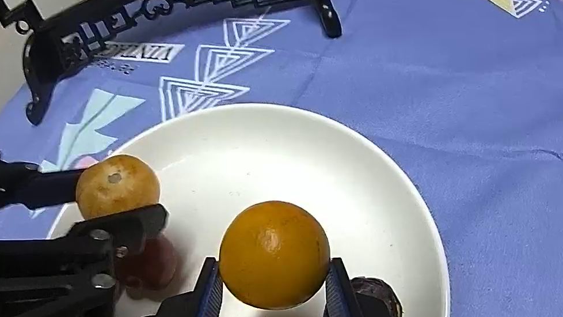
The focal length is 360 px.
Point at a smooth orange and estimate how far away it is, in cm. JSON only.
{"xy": [274, 254], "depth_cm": 10.0}
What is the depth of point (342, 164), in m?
0.218
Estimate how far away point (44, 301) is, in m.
0.082
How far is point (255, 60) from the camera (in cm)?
34.0
